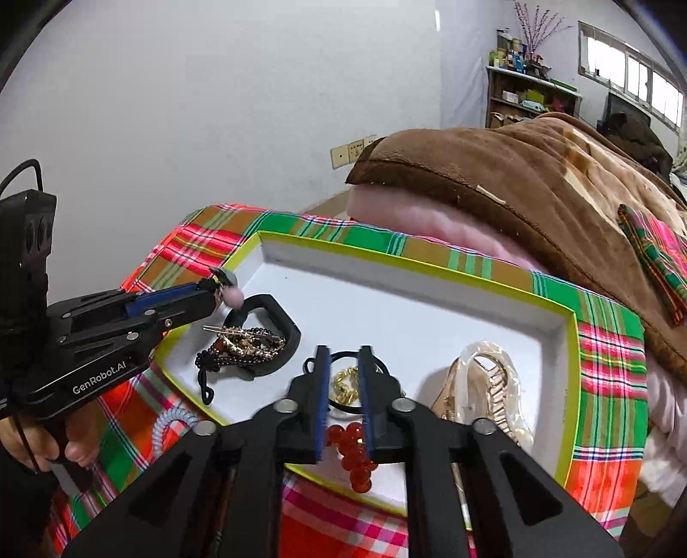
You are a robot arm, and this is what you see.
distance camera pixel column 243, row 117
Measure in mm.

Pixel column 243, row 117 sits about 669 mm away.

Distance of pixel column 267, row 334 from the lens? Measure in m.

It's roughly 0.176 m from the lens.

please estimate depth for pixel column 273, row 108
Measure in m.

Estimated at 0.710 m.

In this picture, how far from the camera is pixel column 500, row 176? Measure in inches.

11.1 in or so.

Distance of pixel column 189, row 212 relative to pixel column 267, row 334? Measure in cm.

Around 76.3 cm.

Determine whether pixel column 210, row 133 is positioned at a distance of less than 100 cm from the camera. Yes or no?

Yes.

